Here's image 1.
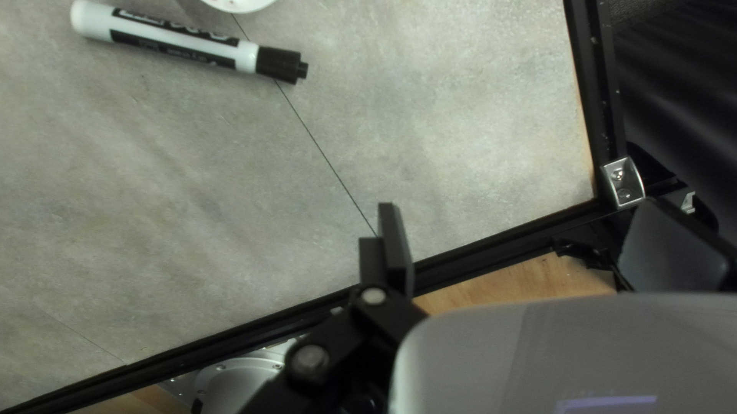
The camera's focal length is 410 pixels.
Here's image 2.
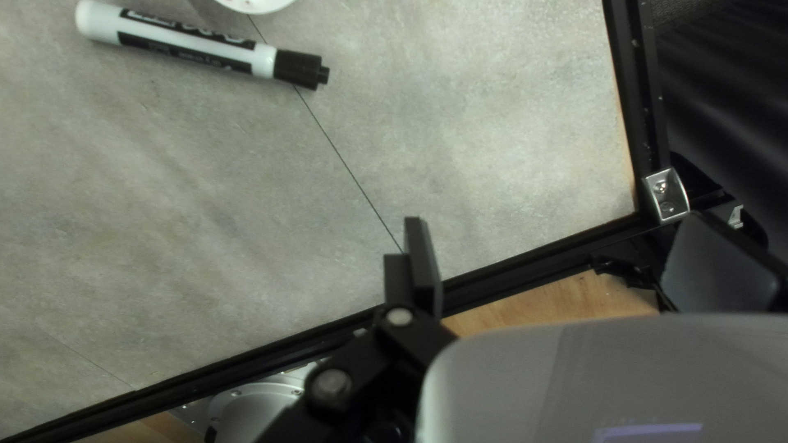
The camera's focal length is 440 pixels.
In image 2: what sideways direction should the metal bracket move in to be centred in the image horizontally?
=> Left
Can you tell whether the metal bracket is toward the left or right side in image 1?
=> Right
